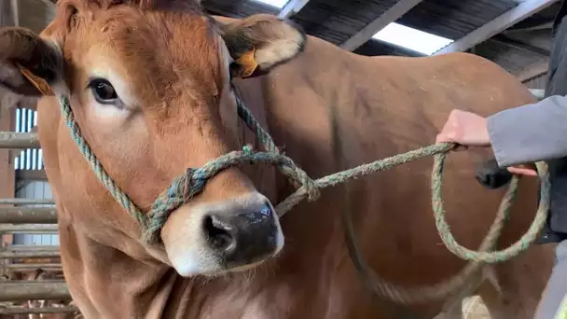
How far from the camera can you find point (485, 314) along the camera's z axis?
372cm

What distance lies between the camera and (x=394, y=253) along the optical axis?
2115 mm

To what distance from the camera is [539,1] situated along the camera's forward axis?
504 centimetres

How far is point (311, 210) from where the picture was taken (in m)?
1.82

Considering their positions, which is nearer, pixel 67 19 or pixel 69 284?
pixel 67 19

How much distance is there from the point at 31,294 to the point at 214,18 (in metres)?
1.50

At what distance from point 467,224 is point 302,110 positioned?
2.39 feet

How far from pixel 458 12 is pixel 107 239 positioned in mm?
4912

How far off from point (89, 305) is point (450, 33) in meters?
5.20

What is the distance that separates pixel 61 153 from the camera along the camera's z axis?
1.69m

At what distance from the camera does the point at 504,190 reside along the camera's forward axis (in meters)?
2.38

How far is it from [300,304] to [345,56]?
937mm

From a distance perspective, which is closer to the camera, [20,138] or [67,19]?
[67,19]

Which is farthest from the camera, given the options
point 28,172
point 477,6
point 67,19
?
point 28,172

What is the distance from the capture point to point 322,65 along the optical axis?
2.20 m

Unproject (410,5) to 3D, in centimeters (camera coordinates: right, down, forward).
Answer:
(105, -128, 565)

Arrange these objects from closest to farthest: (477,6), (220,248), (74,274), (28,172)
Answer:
(220,248), (74,274), (477,6), (28,172)

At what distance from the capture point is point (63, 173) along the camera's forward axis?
5.53 ft

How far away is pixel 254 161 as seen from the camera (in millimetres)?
1467

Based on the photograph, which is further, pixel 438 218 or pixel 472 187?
pixel 472 187

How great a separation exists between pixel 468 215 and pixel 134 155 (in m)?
1.26

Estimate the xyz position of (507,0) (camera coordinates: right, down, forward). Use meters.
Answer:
(1.77, -1.25, 5.38)

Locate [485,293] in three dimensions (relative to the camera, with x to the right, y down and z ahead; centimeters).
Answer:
(79, 53, 268)
